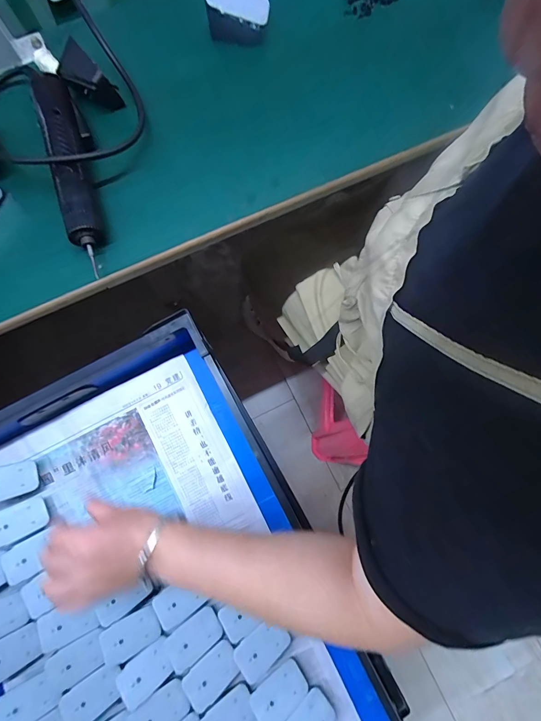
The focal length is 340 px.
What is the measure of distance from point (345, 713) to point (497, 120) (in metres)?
0.669

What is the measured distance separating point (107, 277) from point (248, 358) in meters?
0.781

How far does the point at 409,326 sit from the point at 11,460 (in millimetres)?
570

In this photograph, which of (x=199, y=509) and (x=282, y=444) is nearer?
(x=199, y=509)

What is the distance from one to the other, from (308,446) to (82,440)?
0.669 m

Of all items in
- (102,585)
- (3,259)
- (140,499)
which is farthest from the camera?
(140,499)

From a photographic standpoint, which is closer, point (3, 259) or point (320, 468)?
point (3, 259)

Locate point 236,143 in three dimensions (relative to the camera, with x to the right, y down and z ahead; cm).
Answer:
(-4.4, -28.3, 44.6)

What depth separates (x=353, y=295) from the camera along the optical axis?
385 millimetres

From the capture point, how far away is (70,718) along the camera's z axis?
0.423 m

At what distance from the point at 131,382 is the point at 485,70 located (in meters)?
0.623

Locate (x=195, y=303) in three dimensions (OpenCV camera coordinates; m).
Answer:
(-0.236, -0.177, 1.076)

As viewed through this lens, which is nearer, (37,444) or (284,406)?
(37,444)

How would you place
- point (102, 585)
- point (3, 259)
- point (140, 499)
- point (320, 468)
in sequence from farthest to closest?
point (320, 468)
point (140, 499)
point (3, 259)
point (102, 585)

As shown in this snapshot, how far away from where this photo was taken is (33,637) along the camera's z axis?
0.449 metres

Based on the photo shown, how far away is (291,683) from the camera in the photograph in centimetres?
43.8

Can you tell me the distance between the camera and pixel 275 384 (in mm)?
1066

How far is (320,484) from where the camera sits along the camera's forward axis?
997mm

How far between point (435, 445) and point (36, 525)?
522 millimetres

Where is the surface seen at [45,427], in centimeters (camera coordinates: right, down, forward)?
(-33.1, 10.0, 51.0)

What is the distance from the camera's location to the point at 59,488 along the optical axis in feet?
1.650

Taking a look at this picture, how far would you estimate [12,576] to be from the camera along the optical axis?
44.9 centimetres

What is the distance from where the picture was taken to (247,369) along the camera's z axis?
1117 mm
